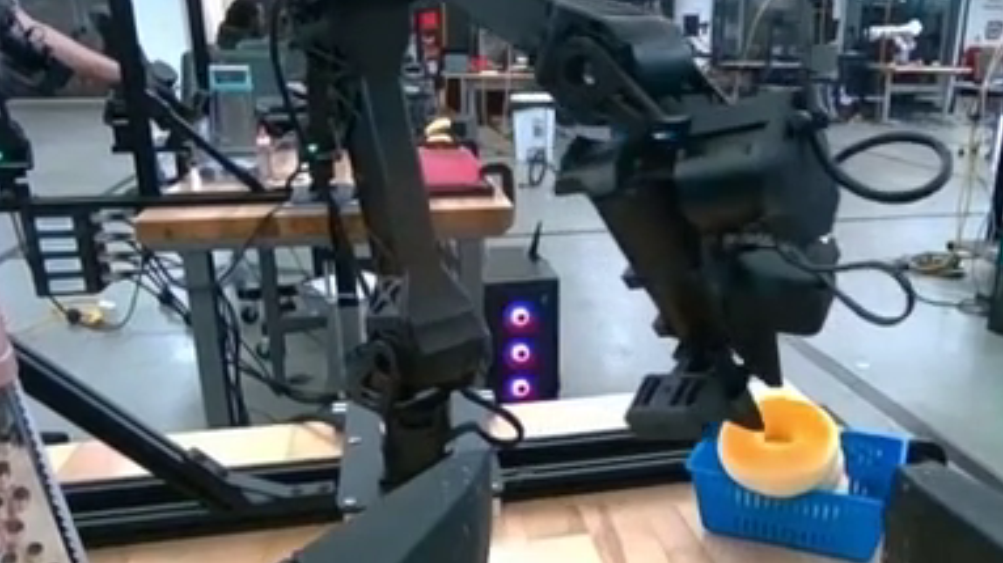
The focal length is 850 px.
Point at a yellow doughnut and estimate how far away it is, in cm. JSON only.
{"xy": [784, 462], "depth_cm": 61.0}
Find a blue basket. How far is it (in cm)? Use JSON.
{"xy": [831, 522], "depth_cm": 60.5}
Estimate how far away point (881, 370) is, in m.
3.232
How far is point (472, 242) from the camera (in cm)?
219.2
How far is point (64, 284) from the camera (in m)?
1.904
